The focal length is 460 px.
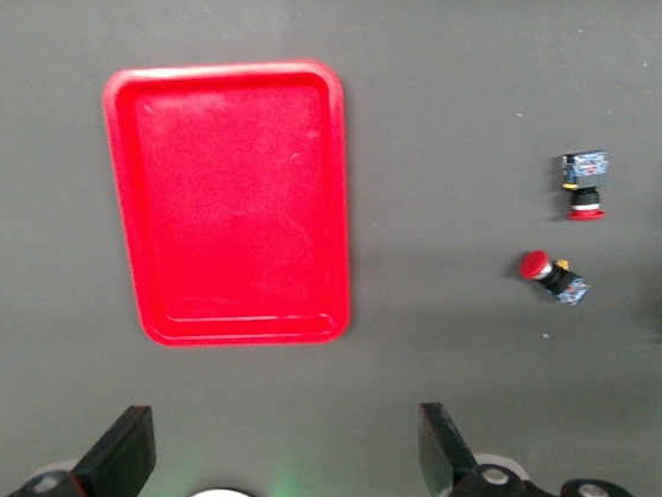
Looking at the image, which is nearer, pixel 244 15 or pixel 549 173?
pixel 244 15

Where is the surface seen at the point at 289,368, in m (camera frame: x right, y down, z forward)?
(-0.057, 0.161, 0.607)

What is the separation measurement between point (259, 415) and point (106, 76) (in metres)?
0.47

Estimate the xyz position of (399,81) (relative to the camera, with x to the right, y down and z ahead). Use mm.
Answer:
(77, -187, 517)

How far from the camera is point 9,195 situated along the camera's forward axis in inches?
21.40

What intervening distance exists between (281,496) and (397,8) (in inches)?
26.19

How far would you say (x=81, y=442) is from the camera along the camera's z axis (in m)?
0.64

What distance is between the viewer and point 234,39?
503 mm

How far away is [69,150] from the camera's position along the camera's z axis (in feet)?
1.74

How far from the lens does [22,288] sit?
574mm

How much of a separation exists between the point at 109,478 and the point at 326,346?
0.49 meters

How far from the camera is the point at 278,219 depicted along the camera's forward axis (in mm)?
555

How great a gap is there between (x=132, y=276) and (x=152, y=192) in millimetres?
114

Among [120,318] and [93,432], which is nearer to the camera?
[120,318]

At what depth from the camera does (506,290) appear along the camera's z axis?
584 mm

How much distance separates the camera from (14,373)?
605 millimetres

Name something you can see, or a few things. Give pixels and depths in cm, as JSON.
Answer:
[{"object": "tray", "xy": [230, 199], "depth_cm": 54.8}]

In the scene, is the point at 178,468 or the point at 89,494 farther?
the point at 178,468
